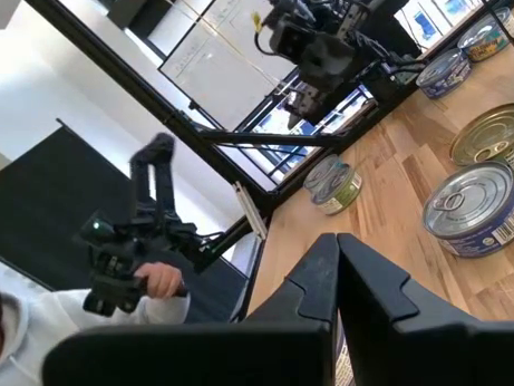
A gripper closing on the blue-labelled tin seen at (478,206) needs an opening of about 8 cm.
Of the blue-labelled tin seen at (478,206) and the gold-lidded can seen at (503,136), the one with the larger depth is the gold-lidded can.
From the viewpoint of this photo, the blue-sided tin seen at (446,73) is 57 cm away.
